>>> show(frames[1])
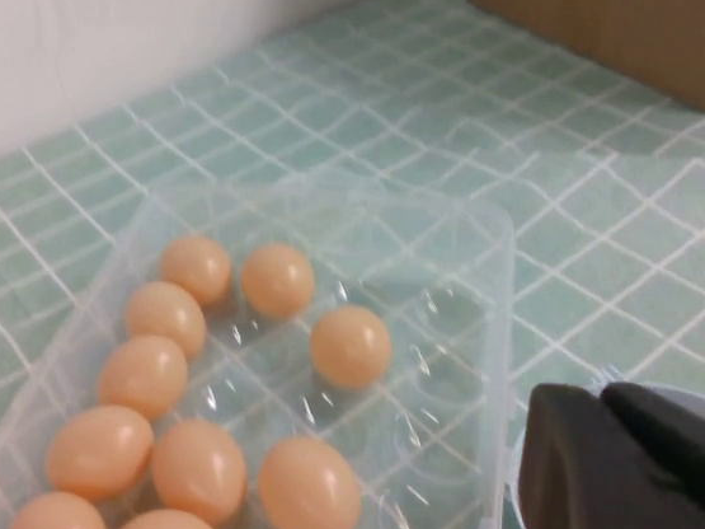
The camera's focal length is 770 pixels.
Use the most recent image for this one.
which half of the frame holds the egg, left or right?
left
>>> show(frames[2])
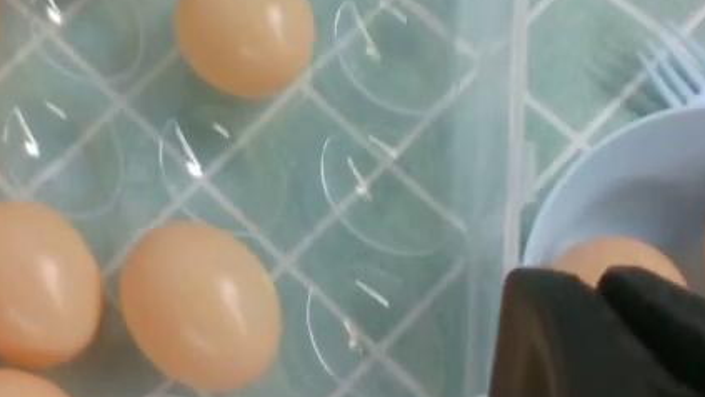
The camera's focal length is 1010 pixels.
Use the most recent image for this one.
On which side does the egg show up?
left
